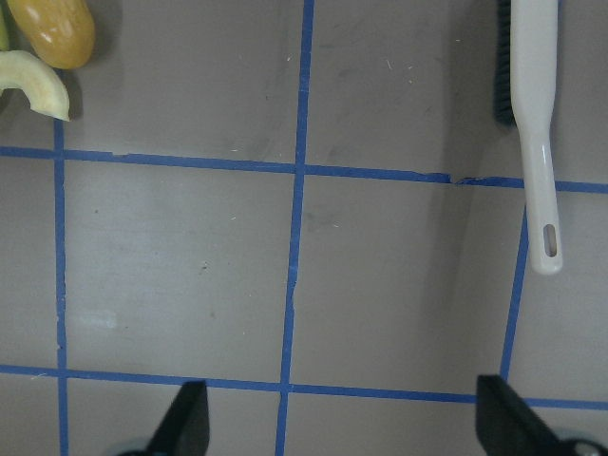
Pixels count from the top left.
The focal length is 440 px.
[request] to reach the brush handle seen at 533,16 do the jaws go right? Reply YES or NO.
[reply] YES
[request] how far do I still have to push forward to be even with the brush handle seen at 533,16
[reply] 23.8 centimeters
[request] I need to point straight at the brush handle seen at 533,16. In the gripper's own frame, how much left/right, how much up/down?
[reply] 17.9 centimeters to the right, 21.5 centimeters up
